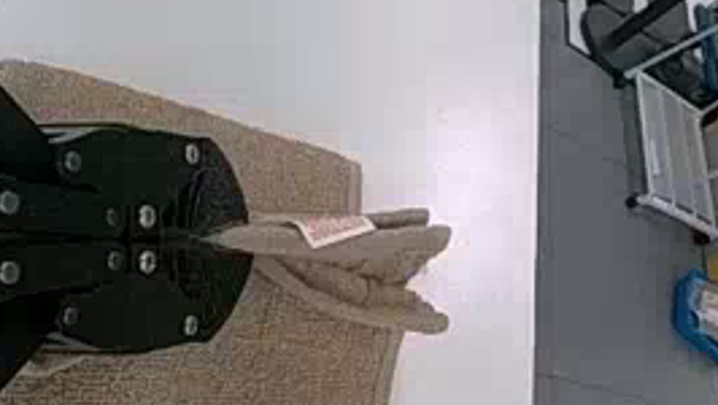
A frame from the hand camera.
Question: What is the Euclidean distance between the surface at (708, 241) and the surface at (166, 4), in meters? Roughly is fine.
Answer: Around 2.15 meters

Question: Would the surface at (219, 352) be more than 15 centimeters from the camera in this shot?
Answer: Yes

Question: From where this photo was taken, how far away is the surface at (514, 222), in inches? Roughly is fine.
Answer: Around 17 inches

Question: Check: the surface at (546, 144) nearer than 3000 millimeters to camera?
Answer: Yes

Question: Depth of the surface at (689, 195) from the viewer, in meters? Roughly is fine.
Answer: Around 1.94 meters

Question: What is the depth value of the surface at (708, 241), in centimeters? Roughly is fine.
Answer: Around 199 centimeters

